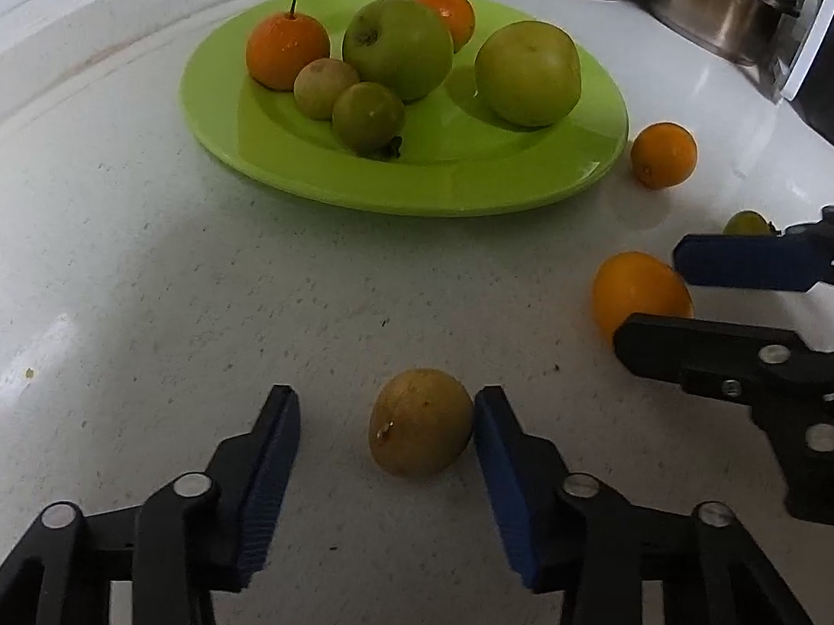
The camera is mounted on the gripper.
Between the brown round fruit near (422, 408) and the orange near (664, 150), the one lying at greater depth is the orange.
The z-distance from the camera to the green plate is 19 centimeters.
